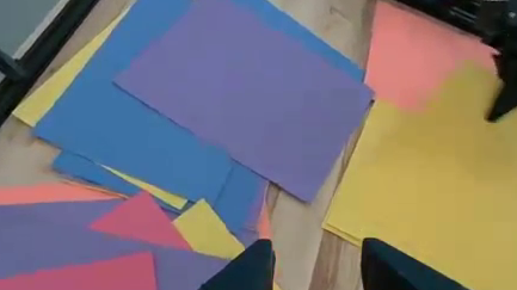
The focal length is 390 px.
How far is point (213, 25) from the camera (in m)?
0.581
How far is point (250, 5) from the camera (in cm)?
61.7
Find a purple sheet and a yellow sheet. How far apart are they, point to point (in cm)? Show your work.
Purple sheet: pixel (228, 75), depth ~ 55.0 cm
Yellow sheet: pixel (488, 196), depth ~ 56.3 cm
Difference across the image ~ 41.6 cm
Depth difference = 56.3 - 55.0 = 1.3 cm
Total distance = sqrt(difference across the image**2 + depth difference**2) = sqrt(41.6**2 + 1.3**2) = 41.6 cm
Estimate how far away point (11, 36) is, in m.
1.320
